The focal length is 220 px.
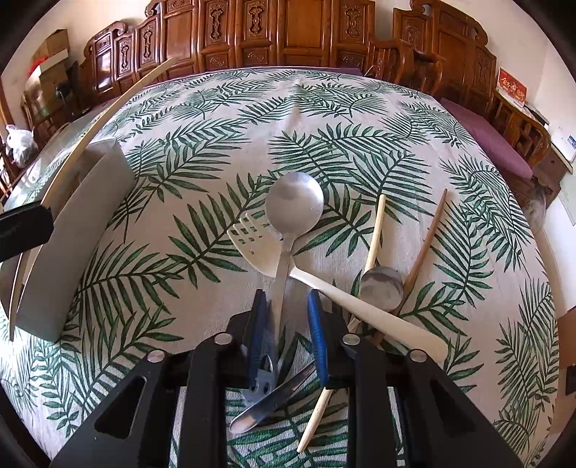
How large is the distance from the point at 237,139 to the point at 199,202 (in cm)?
10.1

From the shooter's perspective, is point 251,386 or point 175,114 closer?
point 251,386

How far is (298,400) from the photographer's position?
0.098m

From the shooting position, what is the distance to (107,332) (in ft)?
0.364

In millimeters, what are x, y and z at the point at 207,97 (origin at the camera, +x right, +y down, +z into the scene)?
(-144, -266, 322)

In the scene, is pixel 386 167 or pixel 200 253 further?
pixel 386 167

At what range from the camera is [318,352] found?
7.6 centimetres

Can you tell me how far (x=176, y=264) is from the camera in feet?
0.469

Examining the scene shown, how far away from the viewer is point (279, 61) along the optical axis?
0.846m

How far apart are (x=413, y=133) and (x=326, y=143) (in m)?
0.153

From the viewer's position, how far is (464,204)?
0.586 ft

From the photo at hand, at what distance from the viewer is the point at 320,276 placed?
0.138 meters

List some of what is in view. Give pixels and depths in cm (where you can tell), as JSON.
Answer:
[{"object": "tray", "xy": [79, 223]}, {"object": "white plastic fork", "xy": [252, 241], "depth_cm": 15.2}, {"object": "smaller metal spoon", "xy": [382, 288], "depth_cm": 12.5}, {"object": "leaf-patterned cloth", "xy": [202, 151], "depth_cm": 21.4}, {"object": "large metal spoon", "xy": [294, 202], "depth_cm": 15.8}]

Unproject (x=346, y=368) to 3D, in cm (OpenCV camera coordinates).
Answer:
(2.1, 4.3, 6.6)

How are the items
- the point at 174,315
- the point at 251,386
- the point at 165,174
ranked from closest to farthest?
the point at 251,386 < the point at 174,315 < the point at 165,174

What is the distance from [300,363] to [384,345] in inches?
2.03

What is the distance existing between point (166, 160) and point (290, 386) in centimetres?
24.7

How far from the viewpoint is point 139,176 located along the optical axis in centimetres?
20.1
